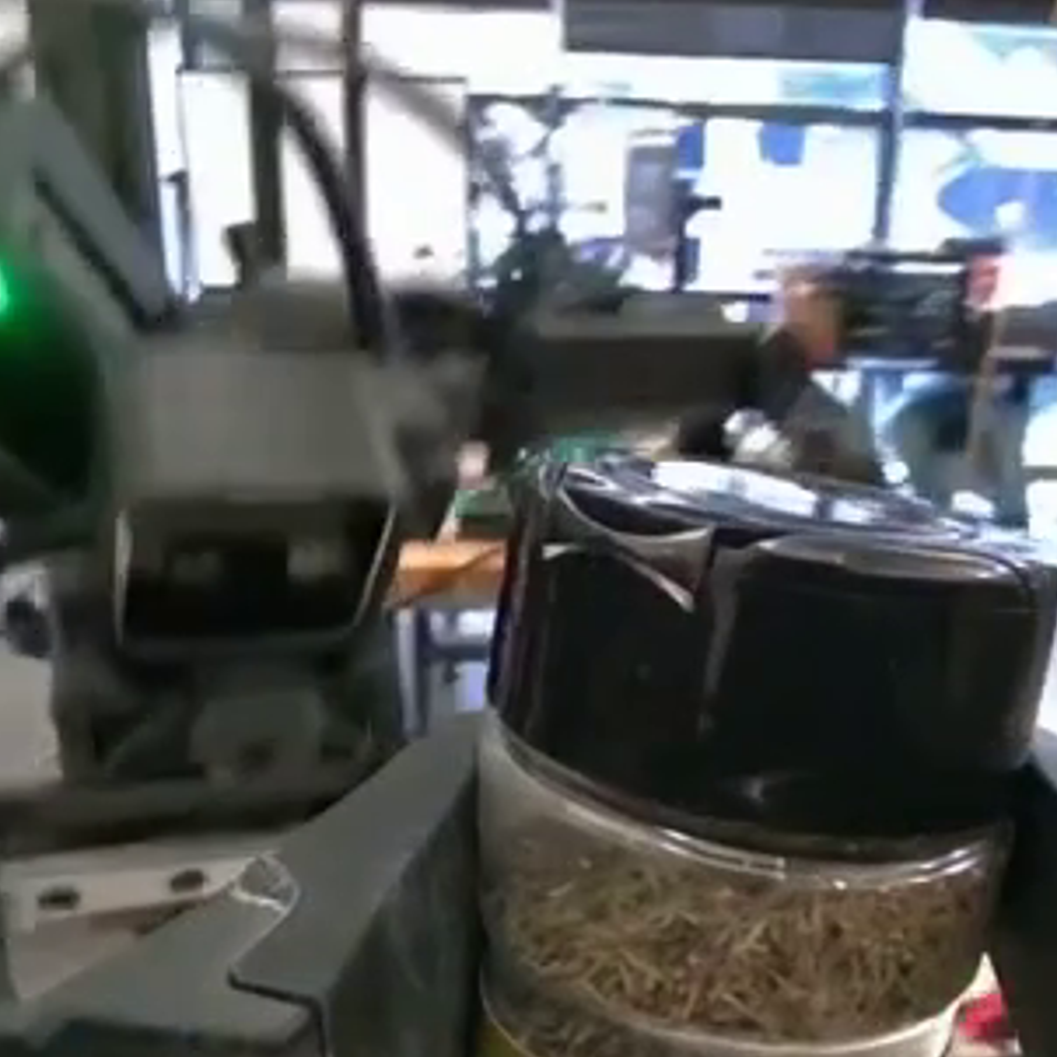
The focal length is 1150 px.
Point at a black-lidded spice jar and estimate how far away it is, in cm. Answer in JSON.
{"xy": [754, 831], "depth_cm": 7.9}
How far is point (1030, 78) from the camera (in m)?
4.629
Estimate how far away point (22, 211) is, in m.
0.216
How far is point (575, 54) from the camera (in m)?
4.548
